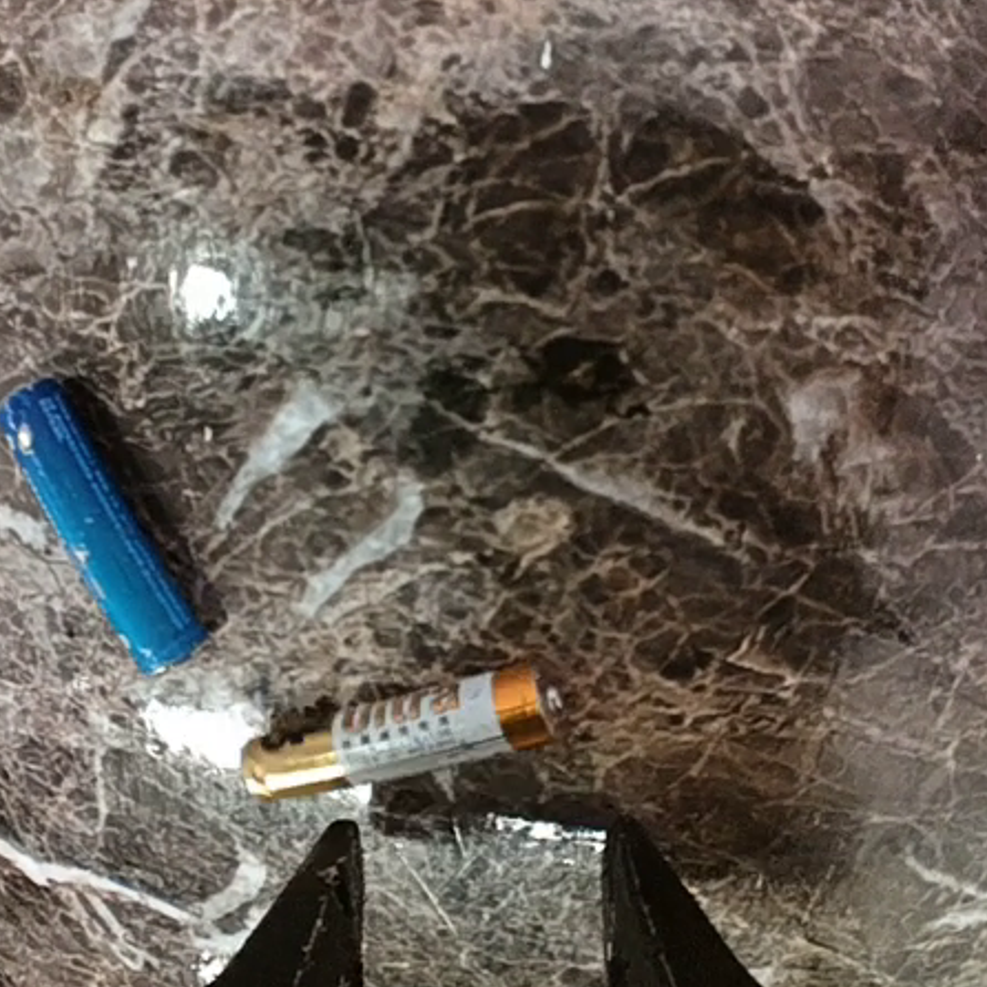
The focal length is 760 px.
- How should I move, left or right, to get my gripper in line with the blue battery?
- Left
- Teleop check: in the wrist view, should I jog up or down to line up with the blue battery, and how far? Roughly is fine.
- Up 4 cm
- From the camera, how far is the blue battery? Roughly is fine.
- ~9 cm
